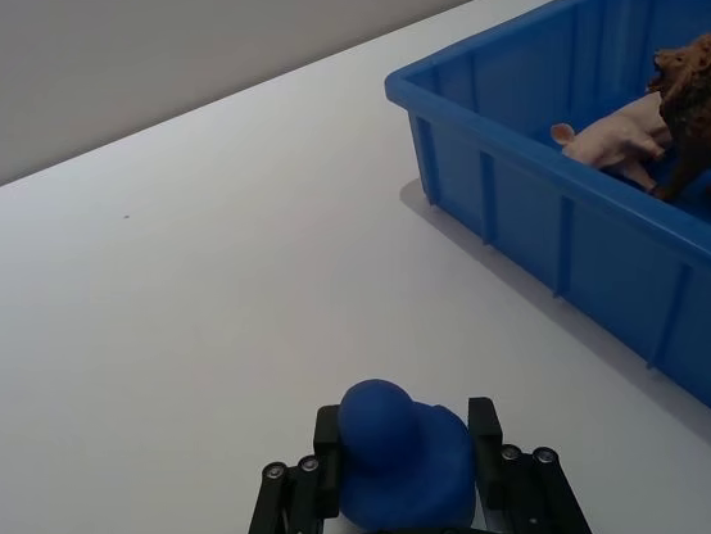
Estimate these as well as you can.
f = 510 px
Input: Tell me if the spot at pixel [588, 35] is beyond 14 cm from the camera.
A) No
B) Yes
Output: B) Yes
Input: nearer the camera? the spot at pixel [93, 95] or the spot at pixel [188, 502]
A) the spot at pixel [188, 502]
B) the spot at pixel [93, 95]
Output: A) the spot at pixel [188, 502]
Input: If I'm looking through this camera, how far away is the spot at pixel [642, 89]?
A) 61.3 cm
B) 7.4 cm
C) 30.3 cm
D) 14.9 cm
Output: C) 30.3 cm
